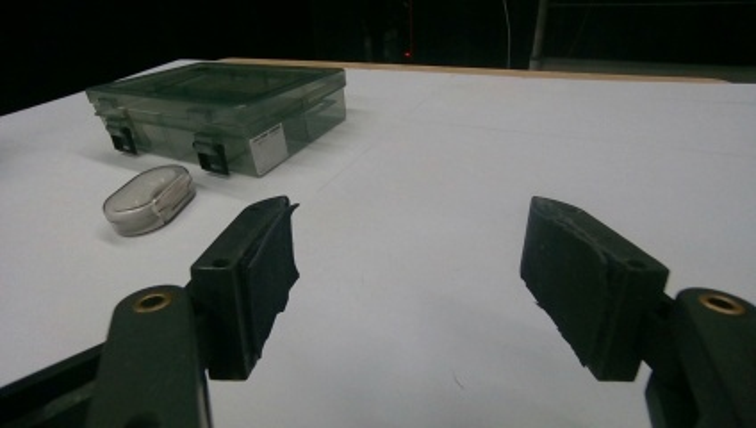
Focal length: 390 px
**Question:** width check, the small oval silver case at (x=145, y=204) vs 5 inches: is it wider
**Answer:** no

